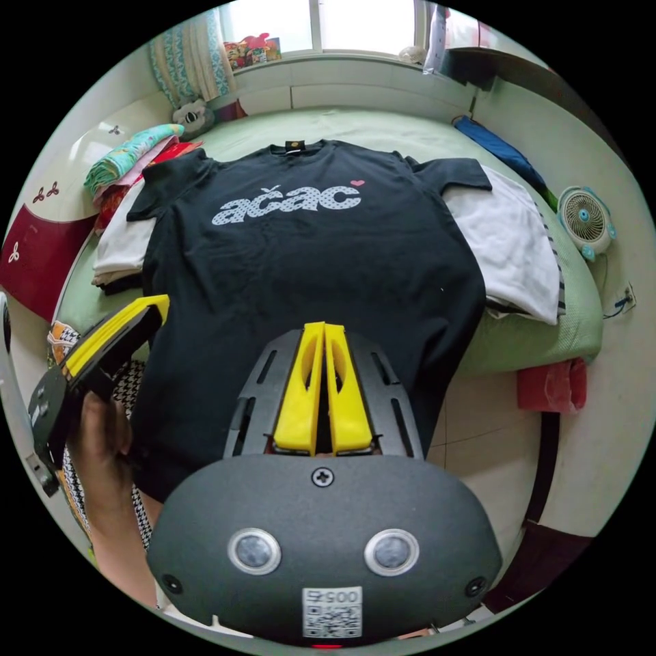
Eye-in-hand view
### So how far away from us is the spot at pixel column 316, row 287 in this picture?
10.1 in

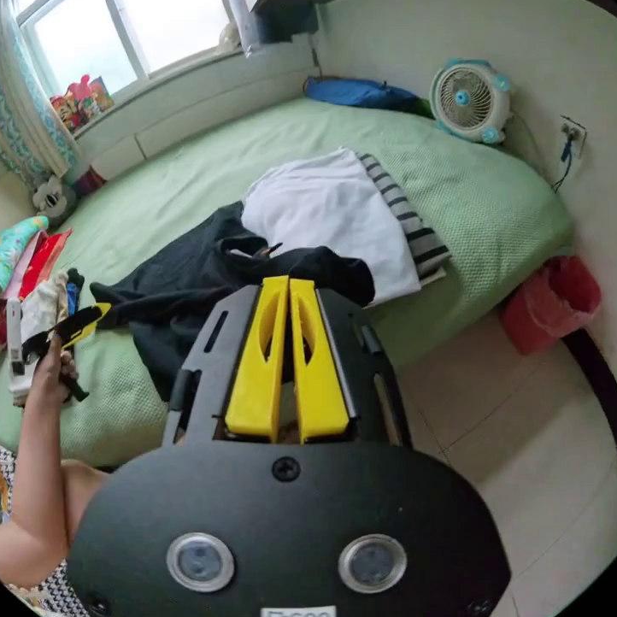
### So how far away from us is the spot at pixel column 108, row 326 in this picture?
16.9 in

